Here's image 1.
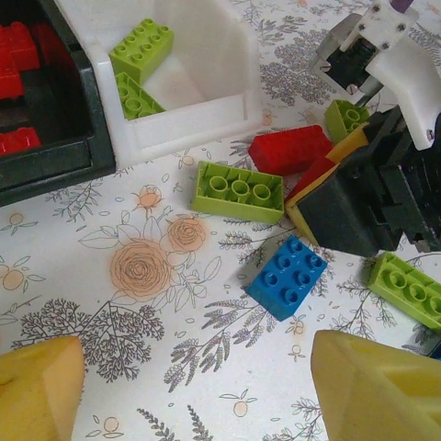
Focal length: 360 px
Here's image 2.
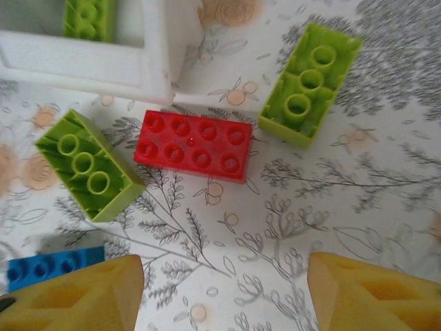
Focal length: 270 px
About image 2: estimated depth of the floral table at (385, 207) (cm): 14.7
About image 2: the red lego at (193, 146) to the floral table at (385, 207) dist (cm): 11.1
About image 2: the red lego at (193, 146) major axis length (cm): 6.3
